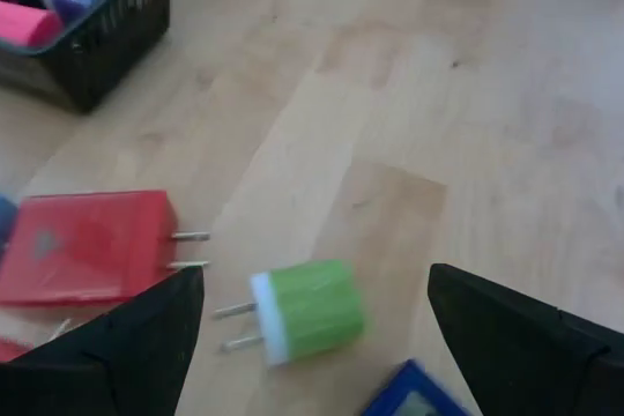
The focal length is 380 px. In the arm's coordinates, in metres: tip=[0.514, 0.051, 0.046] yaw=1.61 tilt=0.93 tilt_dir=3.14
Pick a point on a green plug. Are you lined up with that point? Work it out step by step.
Green plug: pixel (306, 311)
Spot straight below the gripper: (305, 308)
Error right in the picture ≈ 0.001 m
Error up in the picture ≈ -0.001 m
Picture right, in the arm's axes = (cos(yaw), sin(yaw)) = (cos(1.61), sin(1.61)) = (-0.039, 0.999)
Picture up, in the arm's axes = (-sin(yaw), cos(yaw)) = (-0.999, -0.039)
Move = error right · picture right + error up · picture up = 0.001 · (-0.039, 0.999) + (-0.001) · (-0.999, -0.039) = (0.001, 0.001) m
Target = tip + move = (0.514, 0.051) + (0.001, 0.001) = (0.515, 0.052) m
Length of the move = √(0.001² + 0.001²) = 0.001 m
Lined up (within 0.02 m)? 0.001 < 0.02, so yes
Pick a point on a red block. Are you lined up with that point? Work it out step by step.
Red block: pixel (84, 247)
Spot straight below the gripper: (305, 308)
Error right in the picture ≈ -0.080 m
Error up in the picture ≈ 0.020 m
Picture right, in the arm's axes = (cos(yaw), sin(yaw)) = (cos(1.61), sin(1.61)) = (-0.039, 0.999)
Picture up, in the arm's axes = (-sin(yaw), cos(yaw)) = (-0.999, -0.039)
Move = error right · picture right + error up · picture up = -0.080 · (-0.039, 0.999) + 0.020 · (-0.999, -0.039) = (-0.017, -0.081) m
Target = tip + move = (0.514, 0.051) + (-0.017, -0.081) = (0.497, -0.030) m
Length of the move = √((-0.017)² + (-0.081)²) = 0.083 m
Lined up (within 0.02 m)? 0.083 ≥ 0.02, so no
